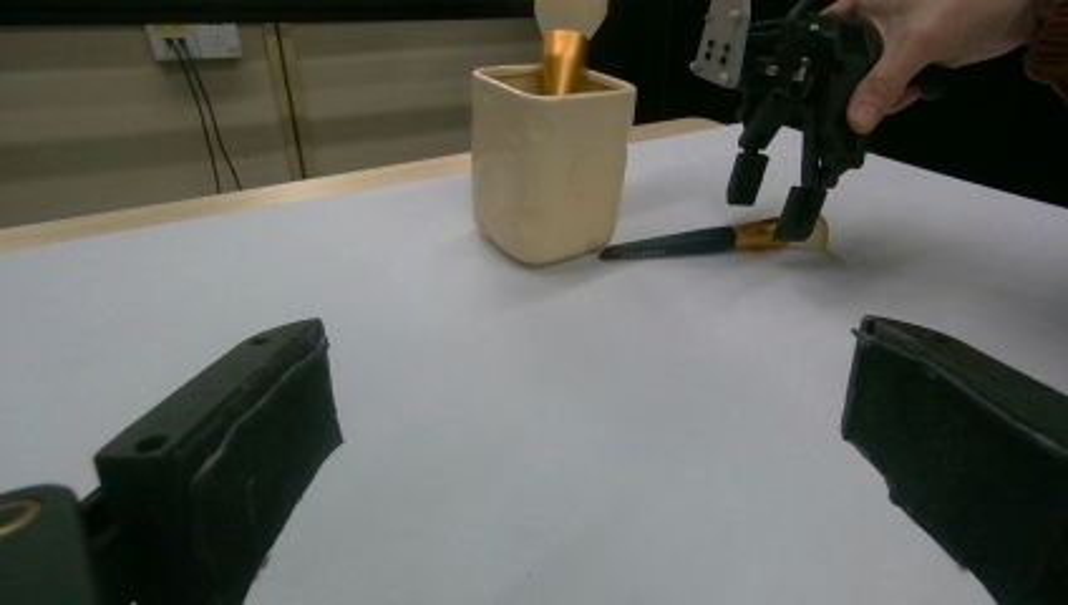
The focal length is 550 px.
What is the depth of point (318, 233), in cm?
38.0
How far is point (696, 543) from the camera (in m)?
0.20
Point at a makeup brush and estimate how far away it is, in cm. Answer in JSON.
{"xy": [565, 61], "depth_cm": 34.6}
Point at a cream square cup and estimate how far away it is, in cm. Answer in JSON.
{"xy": [547, 139], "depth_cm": 30.3}
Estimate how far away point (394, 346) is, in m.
0.28
